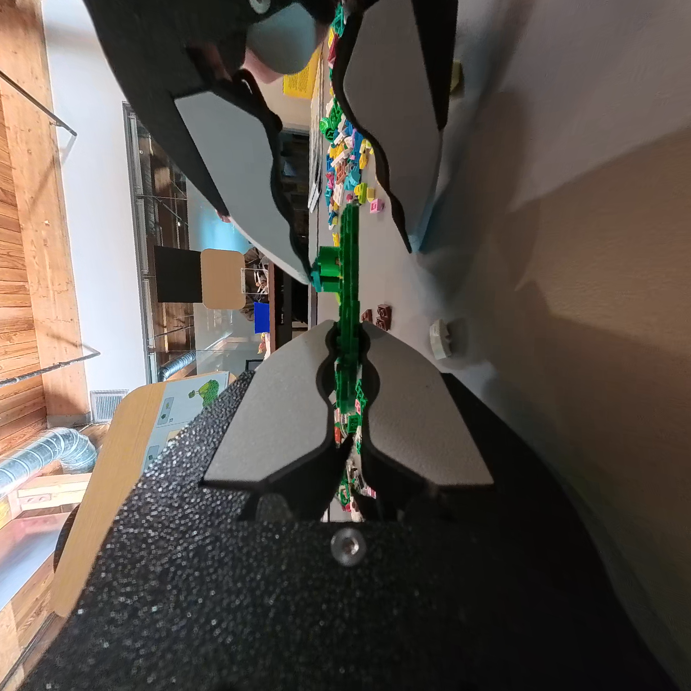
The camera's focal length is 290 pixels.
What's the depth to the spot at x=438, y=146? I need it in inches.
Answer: Roughly 4.3 inches.
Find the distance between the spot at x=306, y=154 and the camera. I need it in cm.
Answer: 385.2 centimetres or so.
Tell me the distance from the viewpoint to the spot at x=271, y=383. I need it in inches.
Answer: Looks like 3.6 inches.
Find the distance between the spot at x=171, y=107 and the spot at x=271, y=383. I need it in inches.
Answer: My estimate is 3.7 inches.
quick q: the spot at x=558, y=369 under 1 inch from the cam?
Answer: No
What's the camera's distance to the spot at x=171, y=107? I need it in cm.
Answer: I'd say 9.4 centimetres.
